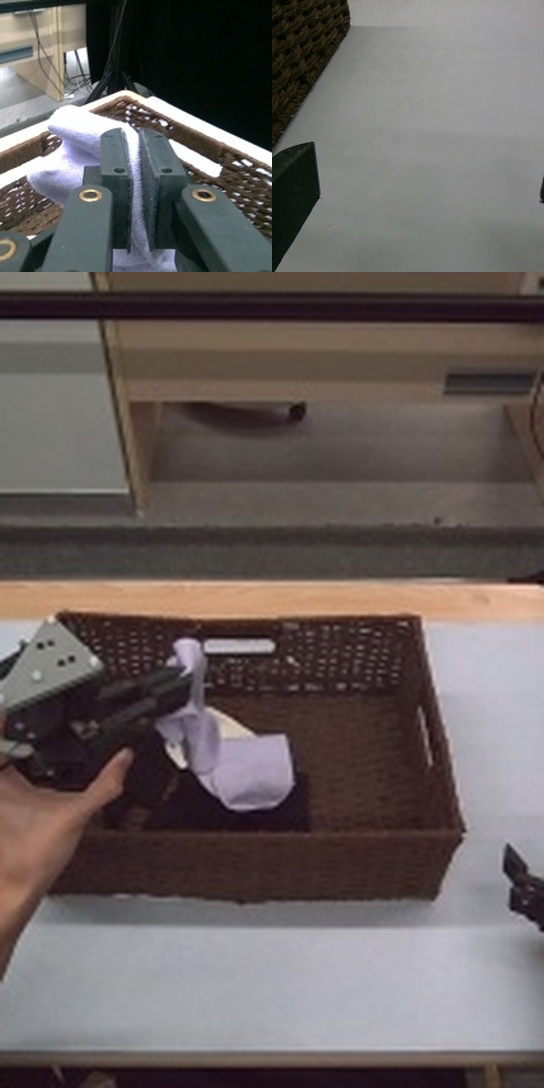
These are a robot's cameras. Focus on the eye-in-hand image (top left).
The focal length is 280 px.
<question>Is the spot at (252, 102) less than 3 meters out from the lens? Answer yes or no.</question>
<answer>yes</answer>
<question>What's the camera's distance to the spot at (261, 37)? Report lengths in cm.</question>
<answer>around 122.1 centimeters</answer>
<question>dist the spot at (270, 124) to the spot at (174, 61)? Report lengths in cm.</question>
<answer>around 57.7 centimeters</answer>
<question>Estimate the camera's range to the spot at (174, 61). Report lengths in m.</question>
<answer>around 1.558 meters</answer>
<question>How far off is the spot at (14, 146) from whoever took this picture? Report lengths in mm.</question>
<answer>around 302 millimeters</answer>
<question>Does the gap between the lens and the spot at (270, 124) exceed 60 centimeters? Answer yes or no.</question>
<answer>yes</answer>
